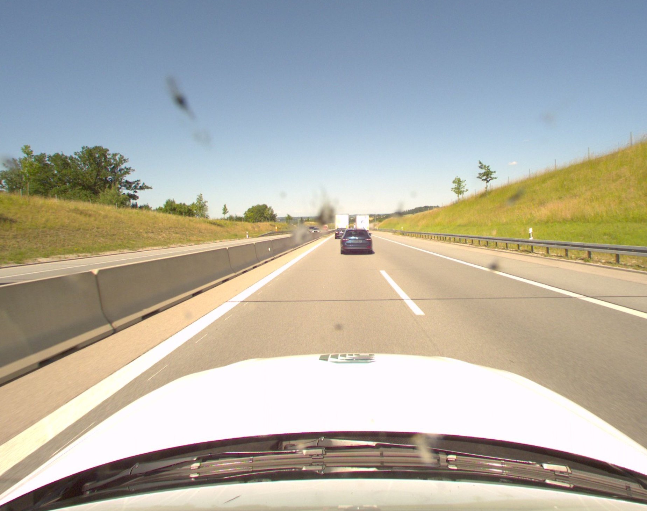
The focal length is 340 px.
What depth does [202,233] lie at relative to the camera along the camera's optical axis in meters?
51.4

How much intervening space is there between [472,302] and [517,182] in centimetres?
4019

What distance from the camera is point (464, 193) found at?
52.8m

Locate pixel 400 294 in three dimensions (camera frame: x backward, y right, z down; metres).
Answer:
(-7.60, 1.74, 0.84)

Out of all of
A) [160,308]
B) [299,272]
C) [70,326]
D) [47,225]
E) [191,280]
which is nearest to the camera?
[70,326]

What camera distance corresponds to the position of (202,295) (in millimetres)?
8468

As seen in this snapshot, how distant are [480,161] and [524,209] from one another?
1963cm

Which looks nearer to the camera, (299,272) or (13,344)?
(13,344)

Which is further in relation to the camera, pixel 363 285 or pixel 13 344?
pixel 363 285

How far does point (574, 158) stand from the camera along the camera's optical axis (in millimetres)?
31817

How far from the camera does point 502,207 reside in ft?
102

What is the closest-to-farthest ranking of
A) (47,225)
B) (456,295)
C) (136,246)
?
(456,295) < (47,225) < (136,246)

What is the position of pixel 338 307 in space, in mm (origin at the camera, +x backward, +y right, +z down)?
(-6536, 304, 949)

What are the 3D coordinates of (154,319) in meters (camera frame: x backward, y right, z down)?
(-6.35, -2.98, 1.11)

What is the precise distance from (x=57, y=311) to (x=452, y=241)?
1118 inches

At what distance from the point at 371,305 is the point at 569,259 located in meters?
11.3

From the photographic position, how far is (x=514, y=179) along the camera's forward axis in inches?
1586

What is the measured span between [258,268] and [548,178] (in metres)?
31.8

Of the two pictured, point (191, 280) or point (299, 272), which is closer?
point (191, 280)

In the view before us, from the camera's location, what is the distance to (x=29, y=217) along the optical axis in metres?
27.2

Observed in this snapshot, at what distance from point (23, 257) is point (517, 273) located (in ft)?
52.3

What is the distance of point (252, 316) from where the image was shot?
20.0ft

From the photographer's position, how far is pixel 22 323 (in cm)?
431
